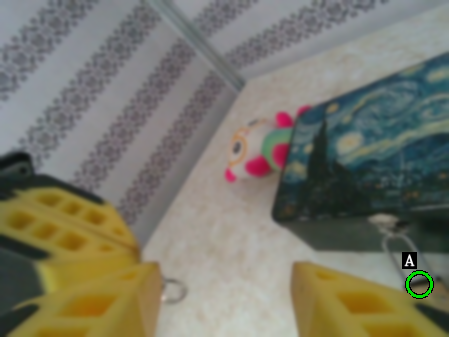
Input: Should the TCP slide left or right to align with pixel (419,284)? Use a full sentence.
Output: Pixel (419,284) is positioned to the gripper's right.
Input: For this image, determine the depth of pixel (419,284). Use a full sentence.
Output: The depth at pixel (419,284) is 232 mm.
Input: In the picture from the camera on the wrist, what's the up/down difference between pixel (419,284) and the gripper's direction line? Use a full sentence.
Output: The vertical component of pixel (419,284)'s offset from the gripper axis, in the wrist image, is 115 mm down.
